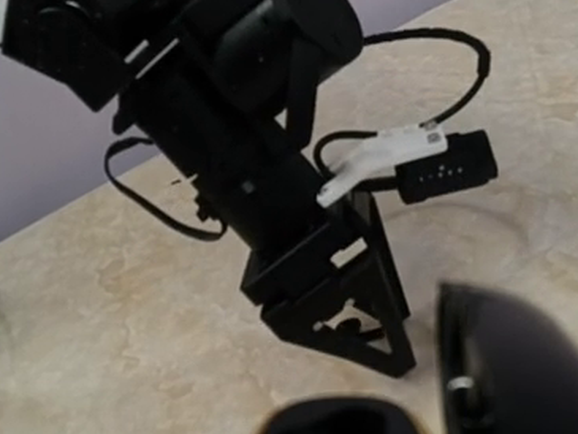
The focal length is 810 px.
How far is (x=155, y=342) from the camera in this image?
0.583 metres

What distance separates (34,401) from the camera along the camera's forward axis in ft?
1.893

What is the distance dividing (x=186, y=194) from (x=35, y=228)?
18.4 centimetres

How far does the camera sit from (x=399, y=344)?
432mm

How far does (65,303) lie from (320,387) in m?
0.290

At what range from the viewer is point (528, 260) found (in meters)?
0.502

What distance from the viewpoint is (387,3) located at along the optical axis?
3.164 ft

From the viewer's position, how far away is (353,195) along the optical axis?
447 millimetres

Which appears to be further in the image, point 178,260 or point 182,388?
point 178,260

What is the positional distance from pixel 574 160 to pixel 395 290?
186mm

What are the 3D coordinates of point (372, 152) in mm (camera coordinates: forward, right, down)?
(416, 43, -33)

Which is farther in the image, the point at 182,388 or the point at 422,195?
the point at 182,388

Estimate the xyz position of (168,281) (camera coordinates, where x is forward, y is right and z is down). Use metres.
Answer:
(0.646, -0.097, 0.052)

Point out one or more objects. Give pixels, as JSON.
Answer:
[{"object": "open black charging case", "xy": [524, 433]}]

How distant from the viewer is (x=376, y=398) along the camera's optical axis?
17.62 inches

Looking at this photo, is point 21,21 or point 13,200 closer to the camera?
point 21,21

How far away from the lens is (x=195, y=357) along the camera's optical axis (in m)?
0.551

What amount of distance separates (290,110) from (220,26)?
0.053 meters
